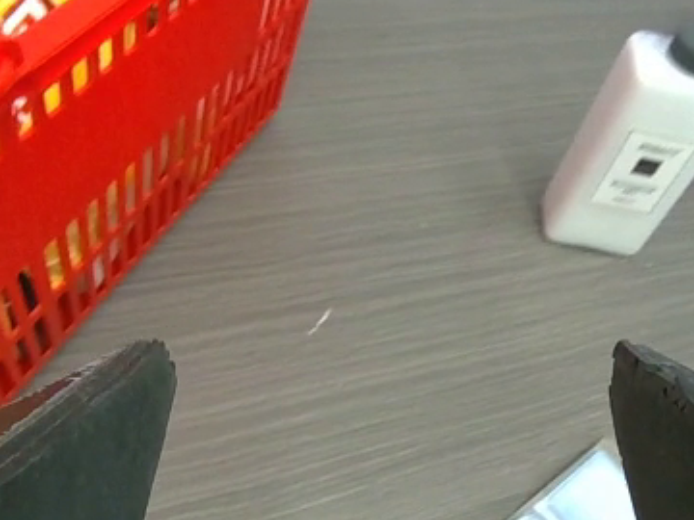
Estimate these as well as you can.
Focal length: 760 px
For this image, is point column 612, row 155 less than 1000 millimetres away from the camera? Yes
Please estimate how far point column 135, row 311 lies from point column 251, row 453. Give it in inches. 4.5
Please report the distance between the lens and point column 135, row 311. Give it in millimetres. 468
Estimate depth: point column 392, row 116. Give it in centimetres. 60.3
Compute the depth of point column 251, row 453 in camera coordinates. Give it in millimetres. 425
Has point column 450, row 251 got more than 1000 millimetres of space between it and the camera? No
